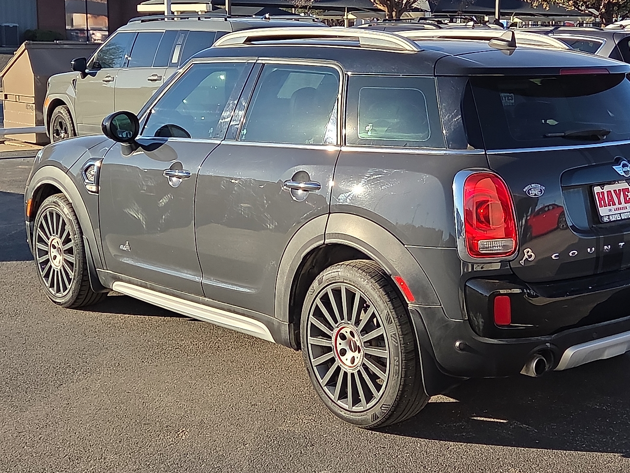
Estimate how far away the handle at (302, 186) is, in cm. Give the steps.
Opposite edges: (283, 185), (321, 186)
Actual span ≈ 15.9 cm
Span in pixels = √((321 − 283)² + (186 − 185)²) = 38 px
Focal length ≈ 1070 px
Distance from the camera = focal length × actual span / span in pixels = 1070 × 15.9 / 38 = 447.7 cm
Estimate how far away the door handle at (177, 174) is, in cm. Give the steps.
Opposite edges: (163, 171), (191, 175)
Actual span ≈ 13.4 cm
Span in pixels = √((191 − 163)² + (175 − 171)²) = 28 px
Distance from the camera = focal length × actual span / span in pixels = 1070 × 13.4 / 28 = 512.1 cm
